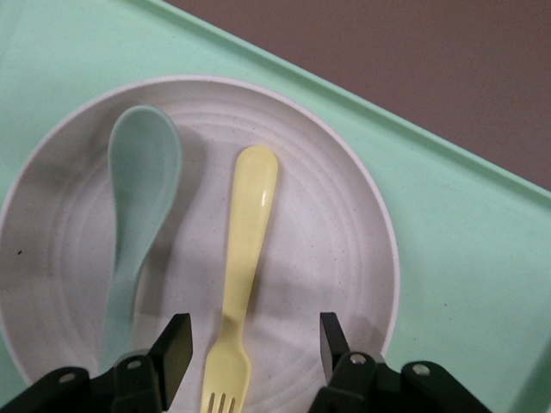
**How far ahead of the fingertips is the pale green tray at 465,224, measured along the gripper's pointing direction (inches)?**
0.9 inches

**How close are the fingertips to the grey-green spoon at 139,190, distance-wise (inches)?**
3.6 inches

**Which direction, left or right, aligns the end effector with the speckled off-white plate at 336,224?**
right

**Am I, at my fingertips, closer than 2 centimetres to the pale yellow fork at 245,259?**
no

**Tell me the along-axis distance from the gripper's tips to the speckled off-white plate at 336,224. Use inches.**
0.9 inches

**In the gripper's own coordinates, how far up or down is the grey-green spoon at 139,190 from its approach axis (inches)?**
up 2.7 inches

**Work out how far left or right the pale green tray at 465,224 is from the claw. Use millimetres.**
right 114 millimetres

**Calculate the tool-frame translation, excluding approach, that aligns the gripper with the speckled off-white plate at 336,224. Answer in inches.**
right 1.7 inches / up 1.9 inches

